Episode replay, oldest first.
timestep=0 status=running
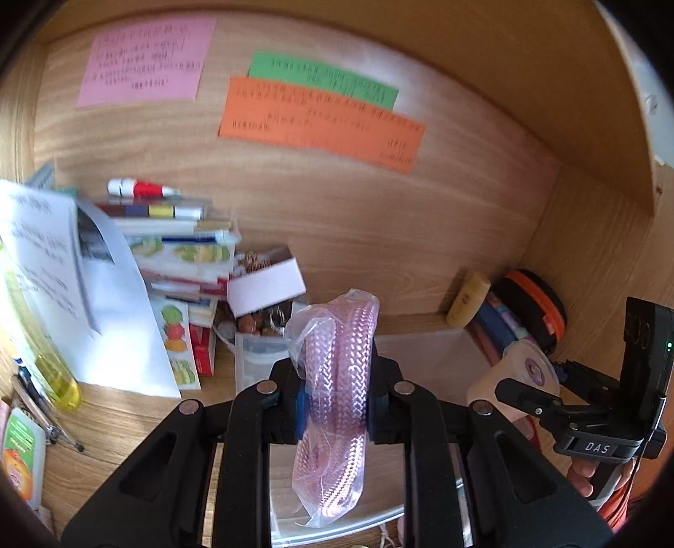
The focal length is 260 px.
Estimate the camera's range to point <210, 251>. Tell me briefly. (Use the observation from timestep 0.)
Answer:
Roughly 17.7 cm.
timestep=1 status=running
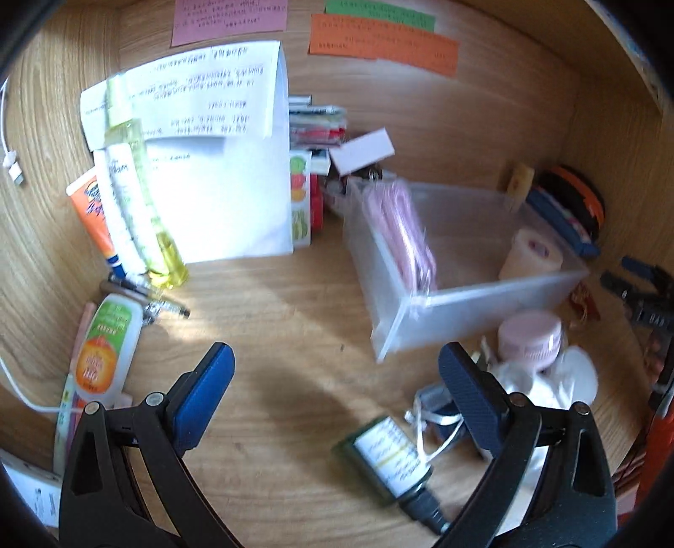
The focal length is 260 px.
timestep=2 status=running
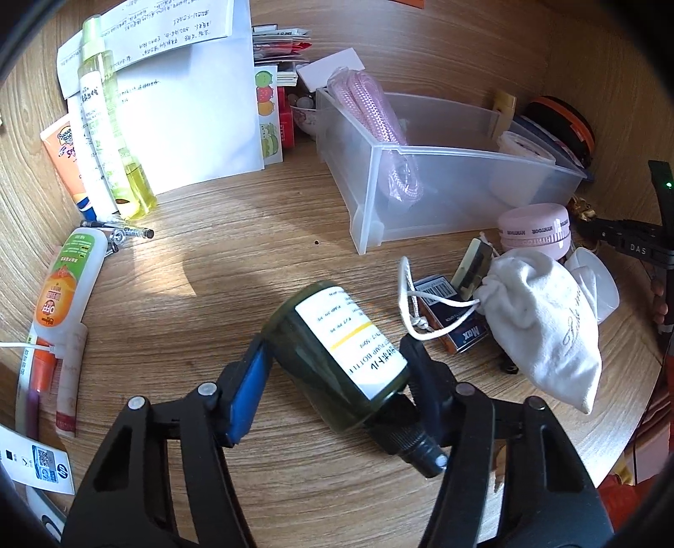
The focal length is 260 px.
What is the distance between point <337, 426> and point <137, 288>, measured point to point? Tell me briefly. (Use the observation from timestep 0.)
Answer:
They're about 13.9 cm apart.
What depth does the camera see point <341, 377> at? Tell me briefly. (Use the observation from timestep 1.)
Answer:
It's about 18.9 cm away.
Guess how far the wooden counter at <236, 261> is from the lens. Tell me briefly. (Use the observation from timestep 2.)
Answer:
I'd say 16.9 cm.
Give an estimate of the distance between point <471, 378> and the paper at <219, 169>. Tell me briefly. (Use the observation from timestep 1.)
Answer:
About 24.0 cm apart.
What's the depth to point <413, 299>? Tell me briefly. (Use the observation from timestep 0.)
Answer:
Its depth is about 39.3 cm.
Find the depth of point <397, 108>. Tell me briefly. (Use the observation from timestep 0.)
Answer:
22.6 cm from the camera.
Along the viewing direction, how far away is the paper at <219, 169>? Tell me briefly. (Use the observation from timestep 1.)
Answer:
20.6 cm or so.
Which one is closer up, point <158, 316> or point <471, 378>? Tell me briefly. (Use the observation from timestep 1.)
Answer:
Point <471, 378>, by the look of it.
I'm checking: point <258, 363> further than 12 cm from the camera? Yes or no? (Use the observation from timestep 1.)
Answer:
yes
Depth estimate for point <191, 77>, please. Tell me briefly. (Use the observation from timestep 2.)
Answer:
Close to 15.3 cm.
